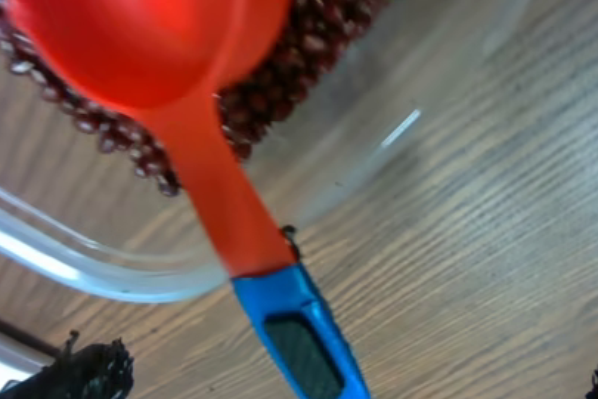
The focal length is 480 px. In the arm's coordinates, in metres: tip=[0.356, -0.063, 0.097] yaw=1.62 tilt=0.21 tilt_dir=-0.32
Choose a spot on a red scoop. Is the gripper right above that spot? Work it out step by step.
Red scoop: at (151, 6)
Where the gripper would land: (390, 125)
Offset right in the image ~ -0.053 m
Offset up in the image ~ 0.056 m
Image right, in the arm's axes = (cos(yaw), sin(yaw)) = (cos(1.62), sin(1.62)) = (-0.049, 0.999)
Image up, in the arm's axes = (-sin(yaw), cos(yaw)) = (-0.999, -0.049)
Move = offset right * image right + offset up * image up = -0.053 * (-0.049, 0.999) + 0.056 * (-0.999, -0.049) = (-0.053, -0.056) m
New position = tip + move = (0.356, -0.063) + (-0.053, -0.056) = (0.303, -0.119) m
Length of the move = sqrt((-0.053)**2 + (-0.056)**2) = 0.077 m
Lined up (within 0.02 m)? 0.077 >= 0.02, so no
